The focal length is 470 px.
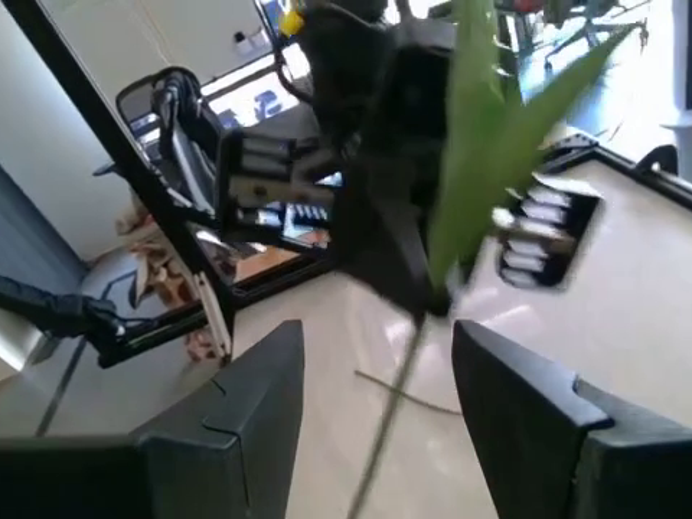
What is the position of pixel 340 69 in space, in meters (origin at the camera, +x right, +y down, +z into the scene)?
(-0.003, -0.111, 0.273)

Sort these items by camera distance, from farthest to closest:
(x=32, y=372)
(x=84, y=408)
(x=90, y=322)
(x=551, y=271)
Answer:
(x=32, y=372)
(x=84, y=408)
(x=90, y=322)
(x=551, y=271)

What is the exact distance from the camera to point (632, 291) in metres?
0.589

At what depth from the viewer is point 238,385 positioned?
0.071 m

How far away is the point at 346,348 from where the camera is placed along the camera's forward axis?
709 mm

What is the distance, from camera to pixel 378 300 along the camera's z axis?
770 mm

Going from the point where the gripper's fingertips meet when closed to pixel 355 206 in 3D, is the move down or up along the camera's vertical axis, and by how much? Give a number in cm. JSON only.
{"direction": "up", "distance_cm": 4.2}

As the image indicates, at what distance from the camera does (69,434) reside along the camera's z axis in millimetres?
2199

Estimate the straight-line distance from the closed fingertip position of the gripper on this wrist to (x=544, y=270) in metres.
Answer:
0.167

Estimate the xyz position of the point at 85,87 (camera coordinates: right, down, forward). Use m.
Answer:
(-0.371, -0.245, 0.661)

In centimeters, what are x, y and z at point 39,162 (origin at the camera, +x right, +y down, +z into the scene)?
(-218.4, -69.3, 330.7)

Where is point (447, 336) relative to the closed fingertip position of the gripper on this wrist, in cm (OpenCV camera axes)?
(13.0, 8.8, 53.7)

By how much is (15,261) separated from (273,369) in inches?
145.91

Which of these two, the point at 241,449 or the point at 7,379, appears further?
the point at 7,379

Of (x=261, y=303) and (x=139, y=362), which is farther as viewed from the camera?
(x=139, y=362)

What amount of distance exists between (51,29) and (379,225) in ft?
2.138

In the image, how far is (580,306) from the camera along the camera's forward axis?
0.602 metres

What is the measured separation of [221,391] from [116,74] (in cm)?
367.1

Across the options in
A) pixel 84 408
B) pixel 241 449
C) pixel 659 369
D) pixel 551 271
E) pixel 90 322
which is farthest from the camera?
pixel 84 408

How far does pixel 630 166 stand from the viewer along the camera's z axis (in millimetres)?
776

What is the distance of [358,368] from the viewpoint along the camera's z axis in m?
0.664

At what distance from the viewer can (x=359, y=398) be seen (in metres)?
0.620

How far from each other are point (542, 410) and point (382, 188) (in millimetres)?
149

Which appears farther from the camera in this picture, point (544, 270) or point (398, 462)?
point (398, 462)

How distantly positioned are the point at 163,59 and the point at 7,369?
2229mm

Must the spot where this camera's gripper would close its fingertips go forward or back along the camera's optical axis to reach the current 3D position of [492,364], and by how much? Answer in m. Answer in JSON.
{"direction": "back", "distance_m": 0.025}

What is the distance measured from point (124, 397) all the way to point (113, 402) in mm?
65
